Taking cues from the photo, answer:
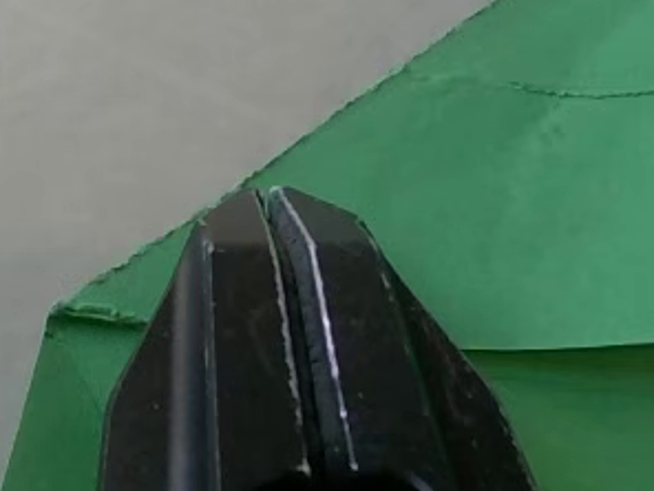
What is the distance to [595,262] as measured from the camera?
0.335ft

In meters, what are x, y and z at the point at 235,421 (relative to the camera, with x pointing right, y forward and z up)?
(-0.006, 0.061, -0.012)

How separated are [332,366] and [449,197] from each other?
1.74 inches

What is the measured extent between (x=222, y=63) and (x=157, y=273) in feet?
0.098

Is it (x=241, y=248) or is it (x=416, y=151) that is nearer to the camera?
(x=241, y=248)

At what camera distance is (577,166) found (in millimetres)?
106

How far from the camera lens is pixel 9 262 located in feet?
0.321

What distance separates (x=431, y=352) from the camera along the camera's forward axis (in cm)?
7.3

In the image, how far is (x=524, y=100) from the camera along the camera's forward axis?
11.0 cm

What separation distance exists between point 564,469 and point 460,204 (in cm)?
3.0

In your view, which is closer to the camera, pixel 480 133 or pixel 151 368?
pixel 151 368

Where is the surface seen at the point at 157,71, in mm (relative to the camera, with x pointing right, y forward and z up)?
(-22, 109, 22)

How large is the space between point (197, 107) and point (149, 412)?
0.176 feet

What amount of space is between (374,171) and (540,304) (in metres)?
0.024

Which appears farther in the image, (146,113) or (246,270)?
(146,113)

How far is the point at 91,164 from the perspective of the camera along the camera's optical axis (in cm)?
10.4

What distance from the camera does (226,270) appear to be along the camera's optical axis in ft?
0.238

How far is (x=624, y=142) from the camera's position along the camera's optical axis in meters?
0.107

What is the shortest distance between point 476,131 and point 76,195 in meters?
0.049

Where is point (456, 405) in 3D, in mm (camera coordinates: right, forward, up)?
(9, 69, -12)

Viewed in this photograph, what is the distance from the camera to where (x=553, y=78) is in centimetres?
11.2
